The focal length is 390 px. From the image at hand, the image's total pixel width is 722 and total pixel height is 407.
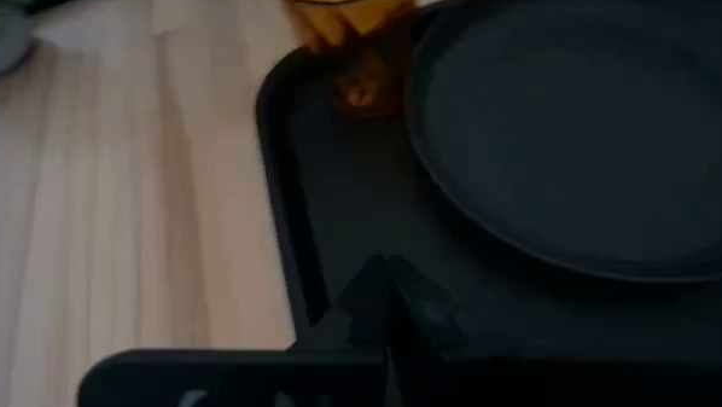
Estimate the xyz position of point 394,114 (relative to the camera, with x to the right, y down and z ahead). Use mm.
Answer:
(25, -68, 299)

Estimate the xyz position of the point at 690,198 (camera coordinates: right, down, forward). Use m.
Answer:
(0.197, -0.003, 0.235)

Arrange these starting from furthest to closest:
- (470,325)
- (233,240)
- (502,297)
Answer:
(233,240), (502,297), (470,325)

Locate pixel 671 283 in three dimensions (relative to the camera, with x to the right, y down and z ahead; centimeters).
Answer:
(15.8, 4.1, 19.9)

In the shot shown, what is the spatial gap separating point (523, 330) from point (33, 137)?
0.436m

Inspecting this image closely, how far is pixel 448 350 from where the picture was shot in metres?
0.060

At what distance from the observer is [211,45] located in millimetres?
373

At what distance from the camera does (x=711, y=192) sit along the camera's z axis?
235 mm

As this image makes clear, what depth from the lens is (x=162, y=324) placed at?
0.253m

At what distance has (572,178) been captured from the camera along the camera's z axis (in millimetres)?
255

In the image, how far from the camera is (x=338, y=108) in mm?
304

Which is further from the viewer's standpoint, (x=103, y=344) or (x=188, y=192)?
(x=188, y=192)

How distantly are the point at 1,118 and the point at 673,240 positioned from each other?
554mm

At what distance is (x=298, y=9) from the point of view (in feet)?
0.728

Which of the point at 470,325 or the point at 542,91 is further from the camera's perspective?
the point at 542,91

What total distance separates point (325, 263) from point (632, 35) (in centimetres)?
28.4

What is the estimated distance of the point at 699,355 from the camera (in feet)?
0.665

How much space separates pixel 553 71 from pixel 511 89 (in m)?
0.035

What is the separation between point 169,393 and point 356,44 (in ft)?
0.760

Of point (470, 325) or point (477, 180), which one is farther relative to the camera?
point (477, 180)

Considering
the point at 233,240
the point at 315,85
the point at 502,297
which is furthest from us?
the point at 315,85

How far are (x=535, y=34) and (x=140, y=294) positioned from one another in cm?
35.1

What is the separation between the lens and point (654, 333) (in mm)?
211
